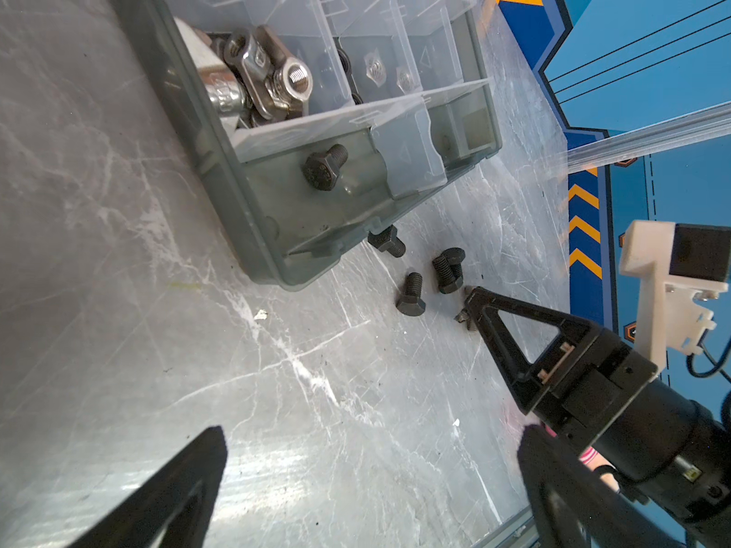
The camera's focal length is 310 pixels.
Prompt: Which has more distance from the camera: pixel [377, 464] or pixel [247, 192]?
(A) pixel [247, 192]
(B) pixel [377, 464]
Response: B

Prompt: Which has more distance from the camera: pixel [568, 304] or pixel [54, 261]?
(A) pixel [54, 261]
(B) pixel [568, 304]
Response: B

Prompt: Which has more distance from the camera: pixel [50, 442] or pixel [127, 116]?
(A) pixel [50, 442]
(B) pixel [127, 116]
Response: B

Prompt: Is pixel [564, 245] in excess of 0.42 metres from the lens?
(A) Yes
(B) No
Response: A

